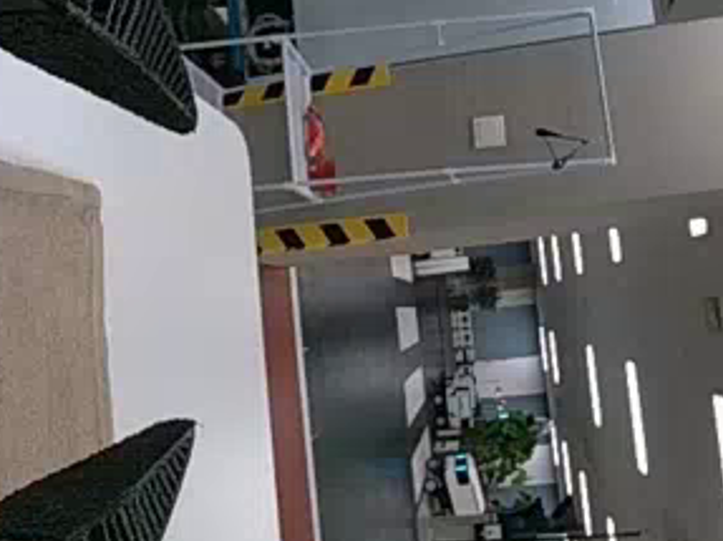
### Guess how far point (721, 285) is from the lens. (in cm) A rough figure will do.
346 cm

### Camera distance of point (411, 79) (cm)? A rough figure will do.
223 cm

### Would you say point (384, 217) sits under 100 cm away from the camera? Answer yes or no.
no

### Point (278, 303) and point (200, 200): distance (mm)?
2486 mm

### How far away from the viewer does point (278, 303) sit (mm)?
2984 mm

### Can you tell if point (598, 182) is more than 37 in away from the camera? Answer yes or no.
yes

